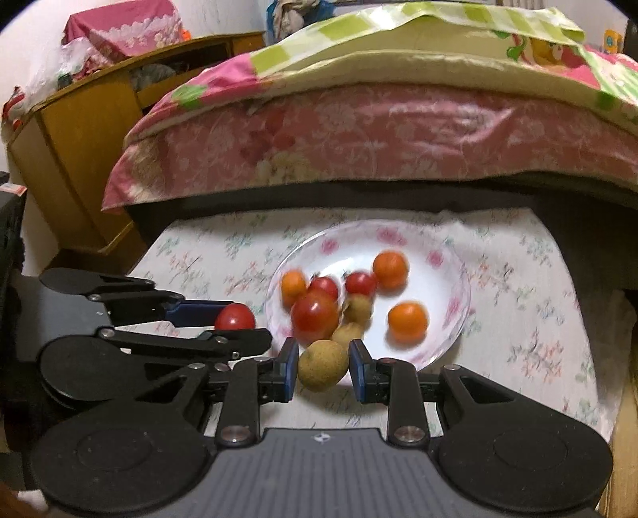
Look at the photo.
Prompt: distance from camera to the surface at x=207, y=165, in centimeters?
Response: Estimated at 39.4 cm.

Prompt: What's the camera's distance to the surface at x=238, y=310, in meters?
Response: 0.197 m or so.

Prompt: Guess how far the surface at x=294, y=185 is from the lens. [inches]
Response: 15.0 in, roughly.

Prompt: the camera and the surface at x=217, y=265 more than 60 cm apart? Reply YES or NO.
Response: NO

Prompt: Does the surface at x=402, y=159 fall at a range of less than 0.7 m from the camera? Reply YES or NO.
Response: YES

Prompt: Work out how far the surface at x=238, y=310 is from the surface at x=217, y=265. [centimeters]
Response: Estimated: 19.1 cm.

